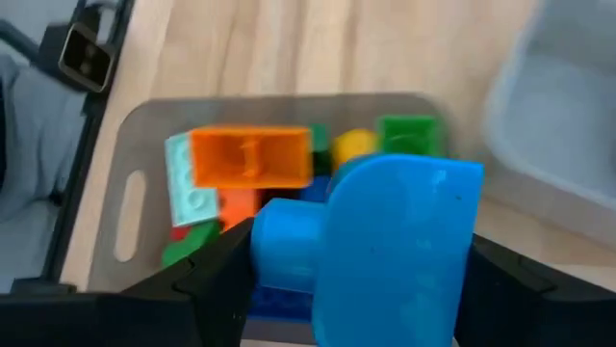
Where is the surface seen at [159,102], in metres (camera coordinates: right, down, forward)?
(-0.092, -0.045, 0.190)

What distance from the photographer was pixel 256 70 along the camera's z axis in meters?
0.281

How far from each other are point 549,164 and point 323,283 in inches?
8.95

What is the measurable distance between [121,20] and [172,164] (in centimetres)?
21.2

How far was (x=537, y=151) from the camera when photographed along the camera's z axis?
0.229m

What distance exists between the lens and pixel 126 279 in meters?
0.191

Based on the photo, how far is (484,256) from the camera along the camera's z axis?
2.84 inches

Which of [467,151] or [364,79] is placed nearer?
[467,151]

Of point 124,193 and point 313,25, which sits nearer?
point 124,193

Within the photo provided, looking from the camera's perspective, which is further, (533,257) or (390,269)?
(533,257)

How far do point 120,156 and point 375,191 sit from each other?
173 mm

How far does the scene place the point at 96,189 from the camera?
27.5 cm

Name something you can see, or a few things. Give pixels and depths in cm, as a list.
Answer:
- big blue brick (399,245): 7.7 cm

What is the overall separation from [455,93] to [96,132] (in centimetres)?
32.1

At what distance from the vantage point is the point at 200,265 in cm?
6.9

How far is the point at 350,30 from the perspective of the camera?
27.8 centimetres

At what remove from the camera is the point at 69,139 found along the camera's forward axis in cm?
29.4

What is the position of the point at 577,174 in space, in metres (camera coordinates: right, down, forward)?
(0.191, -0.001, 0.220)
